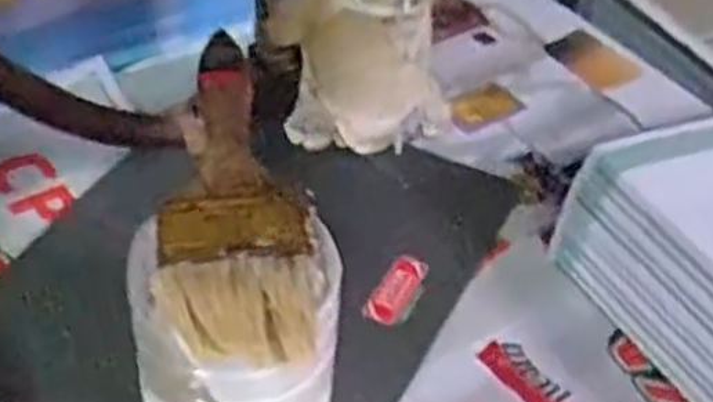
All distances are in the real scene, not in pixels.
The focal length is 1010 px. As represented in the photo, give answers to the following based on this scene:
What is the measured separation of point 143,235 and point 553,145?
318 millimetres

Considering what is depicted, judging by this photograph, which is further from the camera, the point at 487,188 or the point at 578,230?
the point at 487,188

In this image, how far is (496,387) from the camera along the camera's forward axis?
0.497 metres

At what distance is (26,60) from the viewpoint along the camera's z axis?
61.9 centimetres

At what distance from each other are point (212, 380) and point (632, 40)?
2.491 ft

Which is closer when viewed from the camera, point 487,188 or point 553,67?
point 487,188

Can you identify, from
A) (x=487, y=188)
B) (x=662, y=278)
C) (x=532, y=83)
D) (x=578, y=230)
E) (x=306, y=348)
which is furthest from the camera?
(x=532, y=83)

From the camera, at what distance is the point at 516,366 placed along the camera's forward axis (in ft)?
1.656

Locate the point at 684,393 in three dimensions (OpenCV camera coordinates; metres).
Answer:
(0.159, 0.093, 0.494)

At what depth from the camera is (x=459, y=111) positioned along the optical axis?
64.3cm

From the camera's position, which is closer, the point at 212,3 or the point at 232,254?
the point at 232,254

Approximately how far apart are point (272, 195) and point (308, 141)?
143 millimetres

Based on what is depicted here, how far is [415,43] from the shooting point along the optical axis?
52.5cm

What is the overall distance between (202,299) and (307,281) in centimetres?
4.1

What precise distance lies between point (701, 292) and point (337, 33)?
0.219 m

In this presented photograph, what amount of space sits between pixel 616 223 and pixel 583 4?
63.9 centimetres

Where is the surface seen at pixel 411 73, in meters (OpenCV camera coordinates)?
(0.029, -0.067, 0.531)

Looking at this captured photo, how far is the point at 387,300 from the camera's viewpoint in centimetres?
52.8

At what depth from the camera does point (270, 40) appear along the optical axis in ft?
1.796

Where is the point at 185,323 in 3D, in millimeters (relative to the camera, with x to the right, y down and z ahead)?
(-63, 45, 372)

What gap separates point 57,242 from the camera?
547 millimetres

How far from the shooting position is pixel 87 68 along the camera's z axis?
0.637 metres

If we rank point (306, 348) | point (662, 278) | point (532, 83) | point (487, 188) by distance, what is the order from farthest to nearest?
1. point (532, 83)
2. point (487, 188)
3. point (662, 278)
4. point (306, 348)
